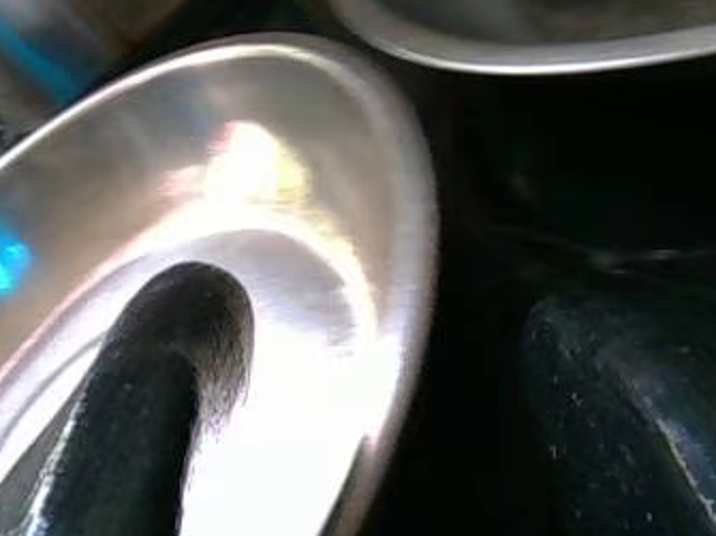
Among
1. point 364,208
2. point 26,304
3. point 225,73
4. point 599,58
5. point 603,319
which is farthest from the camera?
point 26,304

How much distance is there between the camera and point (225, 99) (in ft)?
0.575

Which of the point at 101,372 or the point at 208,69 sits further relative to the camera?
the point at 208,69

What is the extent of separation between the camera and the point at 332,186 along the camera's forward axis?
155 millimetres

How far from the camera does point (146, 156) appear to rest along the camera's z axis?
0.197 m

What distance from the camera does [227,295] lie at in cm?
9.3

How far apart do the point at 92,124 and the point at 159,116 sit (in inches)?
0.77

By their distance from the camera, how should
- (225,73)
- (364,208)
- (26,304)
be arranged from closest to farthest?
(364,208) < (225,73) < (26,304)

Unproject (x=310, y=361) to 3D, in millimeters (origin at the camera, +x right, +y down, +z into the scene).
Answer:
(-8, 16, 148)

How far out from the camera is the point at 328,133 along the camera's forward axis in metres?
0.150

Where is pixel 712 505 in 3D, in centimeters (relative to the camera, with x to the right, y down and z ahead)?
(2.5, 1.7, 6.2)

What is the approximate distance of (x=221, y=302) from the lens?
0.090 meters

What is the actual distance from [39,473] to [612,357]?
0.162 feet

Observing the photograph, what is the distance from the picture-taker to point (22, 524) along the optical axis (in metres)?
0.058

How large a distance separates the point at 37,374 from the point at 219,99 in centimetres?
8.4

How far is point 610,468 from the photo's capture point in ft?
0.252

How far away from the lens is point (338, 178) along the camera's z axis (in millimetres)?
152

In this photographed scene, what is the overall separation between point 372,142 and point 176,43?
16.4 centimetres

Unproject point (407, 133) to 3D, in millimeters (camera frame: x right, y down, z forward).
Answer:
(7, -19, 125)

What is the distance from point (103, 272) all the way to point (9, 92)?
0.104m

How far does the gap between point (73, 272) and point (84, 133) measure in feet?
0.117

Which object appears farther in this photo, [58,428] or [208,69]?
[208,69]

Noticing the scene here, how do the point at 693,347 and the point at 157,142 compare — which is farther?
the point at 157,142
